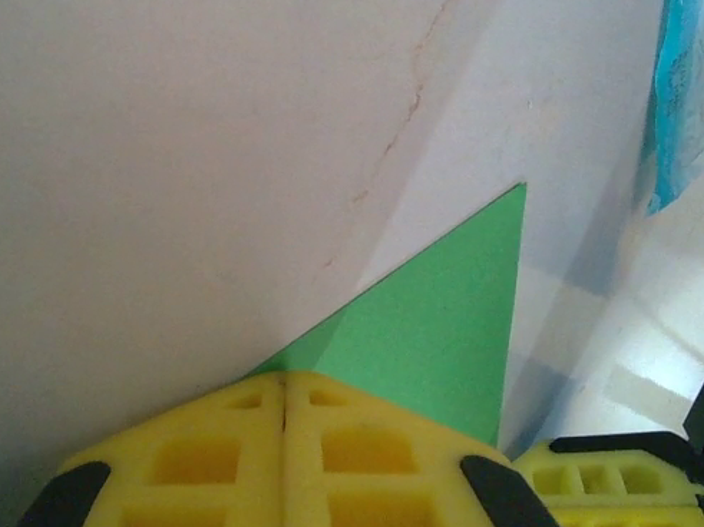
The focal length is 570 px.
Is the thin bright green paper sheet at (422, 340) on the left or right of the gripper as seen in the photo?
right
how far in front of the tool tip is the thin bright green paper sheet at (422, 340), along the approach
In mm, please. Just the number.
27
